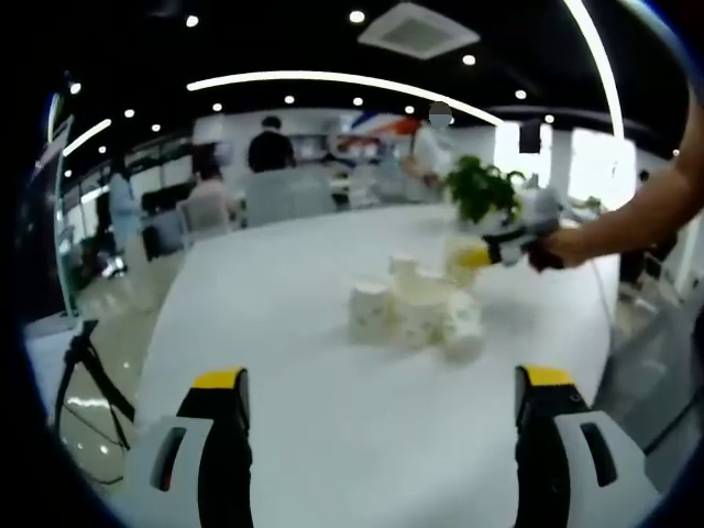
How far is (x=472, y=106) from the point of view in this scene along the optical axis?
4103 millimetres

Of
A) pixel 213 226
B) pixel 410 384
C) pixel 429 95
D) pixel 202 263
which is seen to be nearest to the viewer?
pixel 410 384

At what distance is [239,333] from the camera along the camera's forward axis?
34.0 centimetres

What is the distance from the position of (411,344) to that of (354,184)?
9.261 ft

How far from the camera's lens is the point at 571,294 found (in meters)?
0.44

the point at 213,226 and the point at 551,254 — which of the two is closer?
the point at 551,254

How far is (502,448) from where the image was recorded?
16.9 cm

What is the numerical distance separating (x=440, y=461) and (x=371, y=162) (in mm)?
5560

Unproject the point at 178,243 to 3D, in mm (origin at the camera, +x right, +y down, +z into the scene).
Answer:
(-3199, -440, 2819)

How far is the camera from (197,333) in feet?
1.06

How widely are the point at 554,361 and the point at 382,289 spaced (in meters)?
0.30

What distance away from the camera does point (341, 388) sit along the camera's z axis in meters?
0.26

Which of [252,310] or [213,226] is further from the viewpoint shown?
[213,226]

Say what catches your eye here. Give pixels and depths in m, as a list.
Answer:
- white table [330,441]: 0.194 m

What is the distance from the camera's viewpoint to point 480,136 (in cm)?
498.8

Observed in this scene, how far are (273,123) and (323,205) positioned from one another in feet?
5.21

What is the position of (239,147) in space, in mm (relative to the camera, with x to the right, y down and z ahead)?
(-2729, -2474, 3680)

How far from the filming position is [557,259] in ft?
1.00
